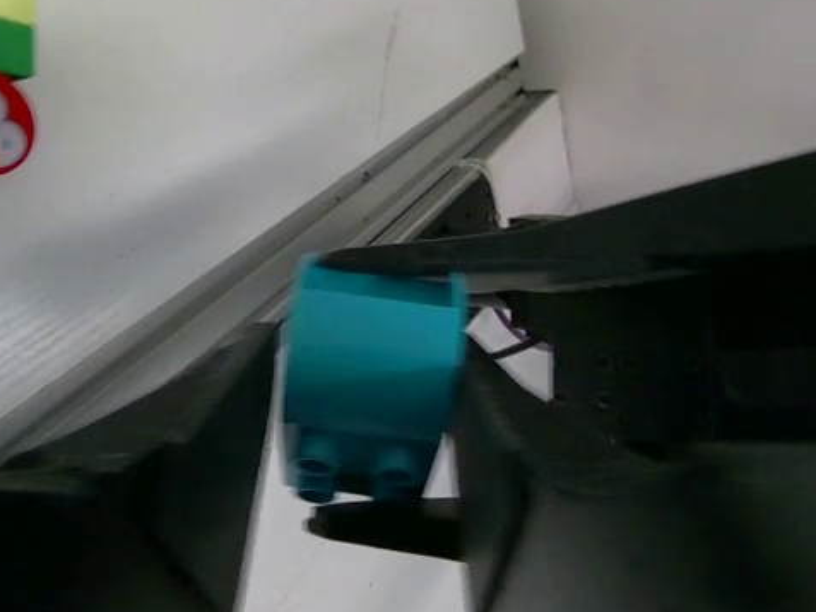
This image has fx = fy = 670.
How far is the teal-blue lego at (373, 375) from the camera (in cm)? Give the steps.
Actual size ≈ 4.4 cm
Opposite edges: (368, 495), (378, 277)
Apparent size = √((378 − 368)² + (495 − 277)²) = 218 px
Depth = focal length × actual size / apparent size = 670 × 4.4 / 218 = 13.5 cm
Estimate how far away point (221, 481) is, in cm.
10.6
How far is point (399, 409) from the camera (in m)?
0.124
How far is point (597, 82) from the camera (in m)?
0.702
